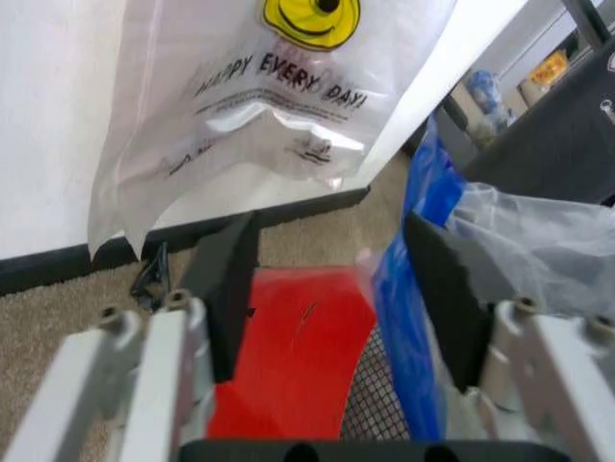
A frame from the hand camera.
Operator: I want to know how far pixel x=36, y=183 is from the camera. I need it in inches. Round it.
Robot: Roughly 11 in from the viewpoint.
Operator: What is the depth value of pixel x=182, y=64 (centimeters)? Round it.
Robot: Close to 18 cm.
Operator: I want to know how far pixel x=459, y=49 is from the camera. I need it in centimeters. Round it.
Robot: I'd estimate 54 cm.
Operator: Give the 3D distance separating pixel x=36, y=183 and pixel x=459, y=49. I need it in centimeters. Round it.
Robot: About 61 cm apart.
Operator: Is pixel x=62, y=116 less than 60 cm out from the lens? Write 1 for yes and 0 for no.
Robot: 1
